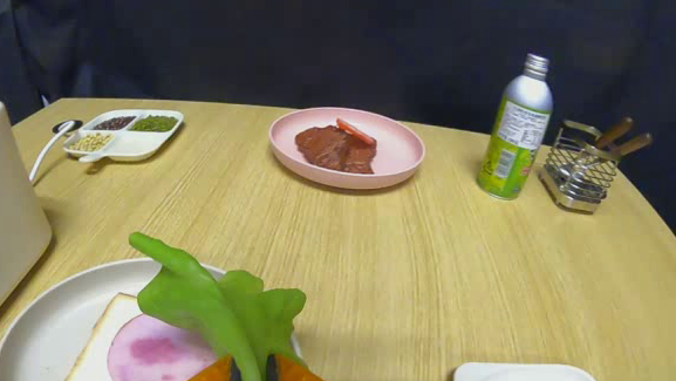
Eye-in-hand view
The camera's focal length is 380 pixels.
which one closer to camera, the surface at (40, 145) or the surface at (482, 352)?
The surface at (482, 352).
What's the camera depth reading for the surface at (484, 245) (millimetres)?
383 millimeters.
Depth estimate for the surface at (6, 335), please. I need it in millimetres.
161 millimeters.
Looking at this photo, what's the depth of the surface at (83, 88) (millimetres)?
841 millimeters.
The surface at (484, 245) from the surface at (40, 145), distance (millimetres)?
639 millimeters.
